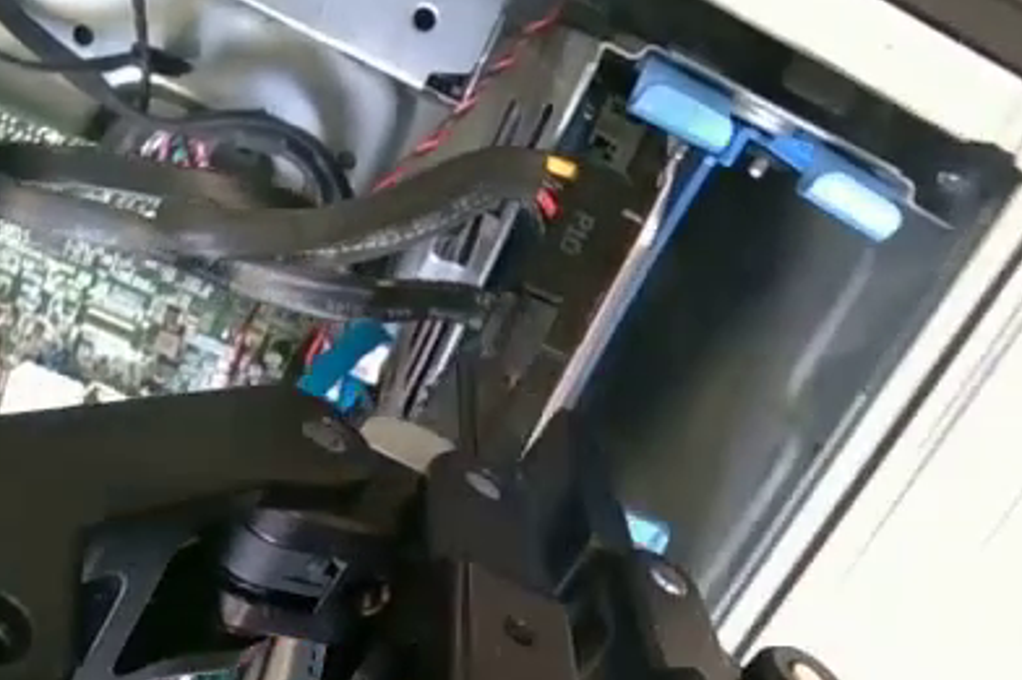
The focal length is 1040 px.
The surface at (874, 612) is 0.0 centimetres above the table.
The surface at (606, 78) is 14.6 centimetres above the table.
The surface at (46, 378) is 1.9 centimetres above the table.
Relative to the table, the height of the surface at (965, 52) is 16.3 centimetres.
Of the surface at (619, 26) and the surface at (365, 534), the surface at (619, 26) is lower.
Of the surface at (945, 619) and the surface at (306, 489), the surface at (306, 489) is higher.
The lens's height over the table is 32.3 centimetres.
